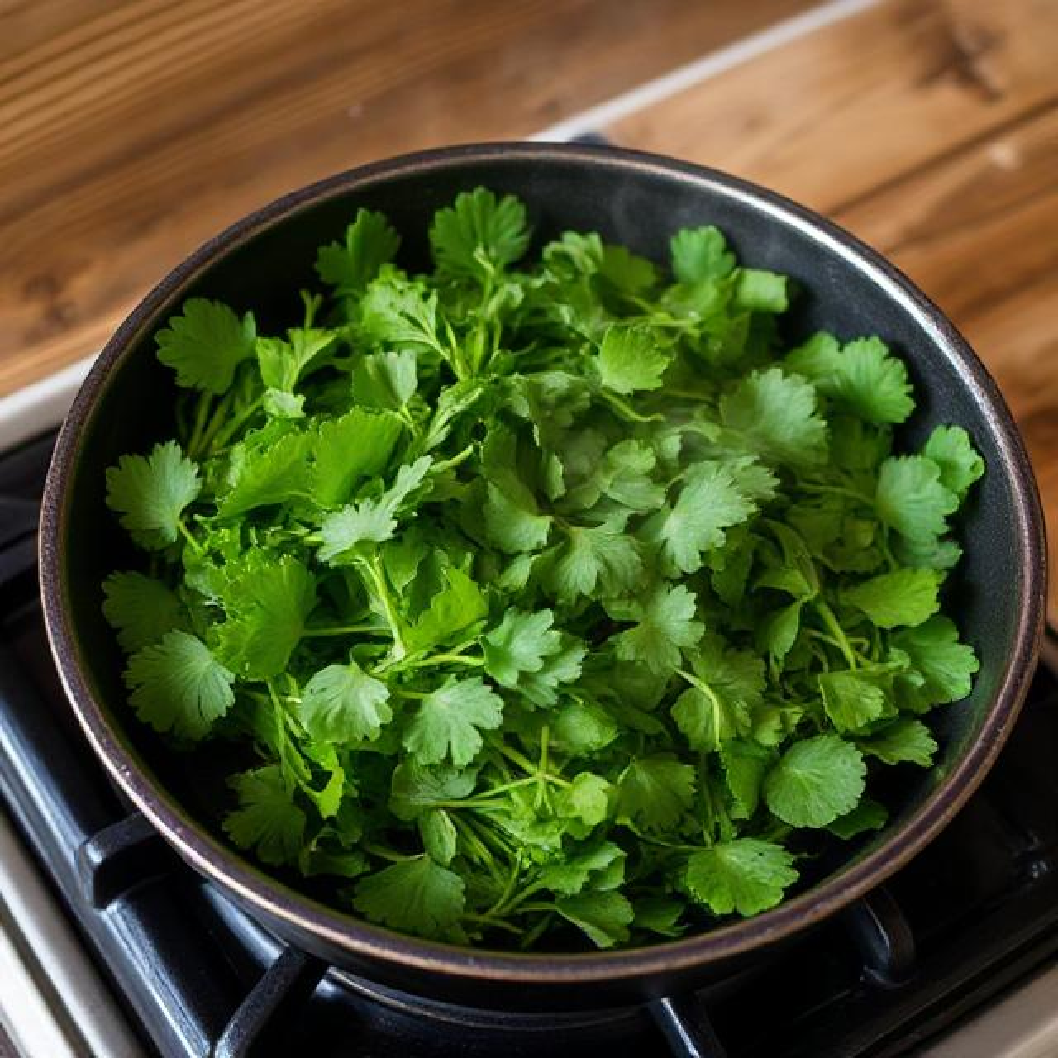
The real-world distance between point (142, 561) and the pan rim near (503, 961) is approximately 18.4 cm.
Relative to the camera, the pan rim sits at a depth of 53.6 cm.
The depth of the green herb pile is 59.3 cm.
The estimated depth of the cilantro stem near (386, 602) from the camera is 58.4 cm.
